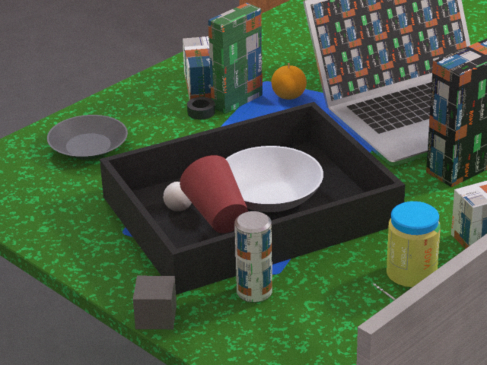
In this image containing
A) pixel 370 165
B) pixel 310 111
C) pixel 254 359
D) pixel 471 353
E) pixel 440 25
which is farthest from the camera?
pixel 440 25

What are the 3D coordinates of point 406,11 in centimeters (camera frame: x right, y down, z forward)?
(30.5, -32.0, 252.1)

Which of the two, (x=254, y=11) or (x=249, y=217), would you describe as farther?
(x=254, y=11)

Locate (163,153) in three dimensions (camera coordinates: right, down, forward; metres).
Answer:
(-0.134, -0.049, 2.253)

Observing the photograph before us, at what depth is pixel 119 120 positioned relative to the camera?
2.468 meters

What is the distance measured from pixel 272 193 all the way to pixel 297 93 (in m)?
0.315

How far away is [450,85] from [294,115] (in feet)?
0.986

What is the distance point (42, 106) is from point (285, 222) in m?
1.898

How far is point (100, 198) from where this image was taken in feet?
7.399

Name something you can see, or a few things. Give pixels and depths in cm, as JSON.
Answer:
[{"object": "cube", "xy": [154, 302], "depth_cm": 193.6}, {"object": "cup", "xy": [214, 192], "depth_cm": 208.5}]

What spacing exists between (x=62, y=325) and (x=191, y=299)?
104.7 centimetres

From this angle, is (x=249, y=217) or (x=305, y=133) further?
(x=305, y=133)

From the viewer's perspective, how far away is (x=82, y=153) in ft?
7.769

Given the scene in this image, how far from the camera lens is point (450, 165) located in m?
2.239

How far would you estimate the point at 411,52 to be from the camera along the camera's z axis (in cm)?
252.9

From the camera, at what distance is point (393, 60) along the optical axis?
8.250 feet

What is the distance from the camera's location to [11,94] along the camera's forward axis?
3889mm

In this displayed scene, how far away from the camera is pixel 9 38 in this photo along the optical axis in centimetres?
418.8
